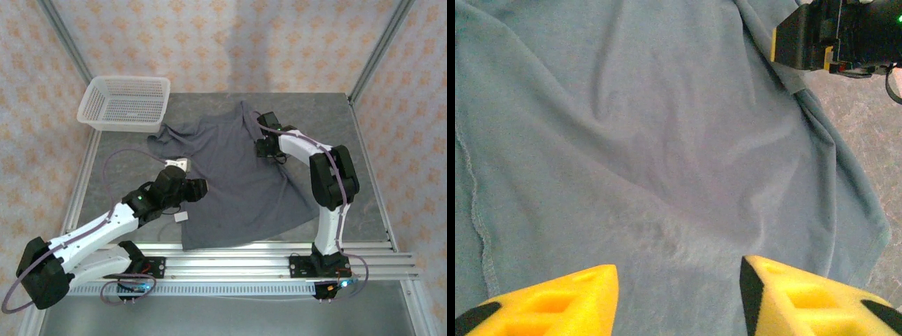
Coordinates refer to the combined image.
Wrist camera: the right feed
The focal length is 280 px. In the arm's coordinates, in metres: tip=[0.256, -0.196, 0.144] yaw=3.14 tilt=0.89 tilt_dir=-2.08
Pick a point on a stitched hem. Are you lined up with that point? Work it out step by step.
Stitched hem: pixel (476, 210)
Where the gripper would land if it went straight down: (589, 260)
Gap right in the image ≈ -0.075 m
Gap up in the image ≈ 0.033 m
Image right, in the arm's axes = (cos(yaw), sin(yaw)) = (cos(3.14), sin(3.14)) = (-1.000, 0.002)
Image up, in the arm's axes = (-sin(yaw), cos(yaw)) = (-0.002, -1.000)
Move = gap right × image right + gap up × image up = -0.075 × (-1.000, 0.002) + 0.033 × (-0.002, -1.000) = (0.075, -0.033) m
New position = tip + move = (0.256, -0.196) + (0.075, -0.033) = (0.331, -0.229) m
Distance to move = √(0.075² + (-0.033)²) = 0.082 m
Lined up (within 0.02 m)? 0.082 ≥ 0.02, so no
